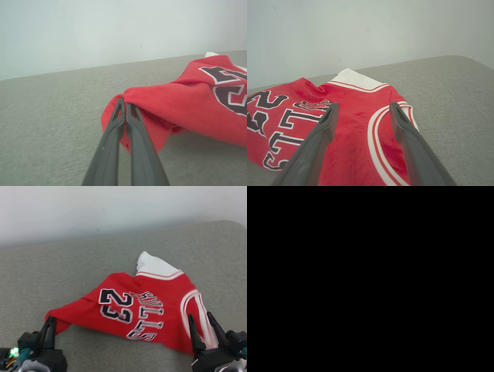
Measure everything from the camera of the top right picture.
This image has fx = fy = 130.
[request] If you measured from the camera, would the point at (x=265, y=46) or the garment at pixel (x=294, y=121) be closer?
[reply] The closer one is the garment at pixel (x=294, y=121).
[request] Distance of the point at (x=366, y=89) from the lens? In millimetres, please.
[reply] Its depth is about 299 mm.
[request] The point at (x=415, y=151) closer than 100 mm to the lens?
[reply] Yes
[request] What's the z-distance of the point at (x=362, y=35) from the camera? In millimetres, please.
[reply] Depth: 547 mm.
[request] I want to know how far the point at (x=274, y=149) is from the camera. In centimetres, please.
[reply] 15.8 cm or so.
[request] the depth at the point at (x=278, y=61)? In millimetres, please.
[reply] It's 589 mm away.
